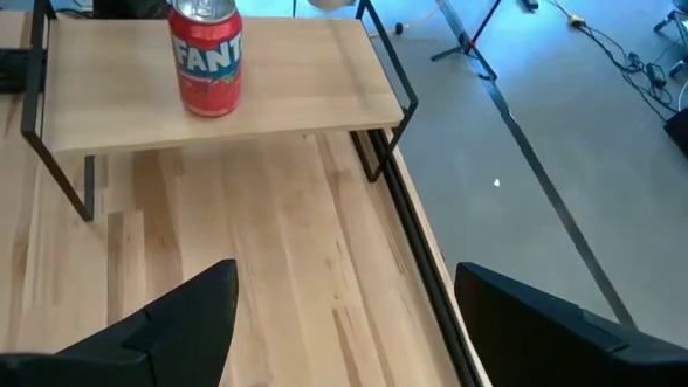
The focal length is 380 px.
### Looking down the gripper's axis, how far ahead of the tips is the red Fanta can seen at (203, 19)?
26.3 cm

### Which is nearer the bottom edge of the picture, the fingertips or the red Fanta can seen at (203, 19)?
the fingertips

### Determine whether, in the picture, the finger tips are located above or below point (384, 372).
above

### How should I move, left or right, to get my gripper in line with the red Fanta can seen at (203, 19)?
left

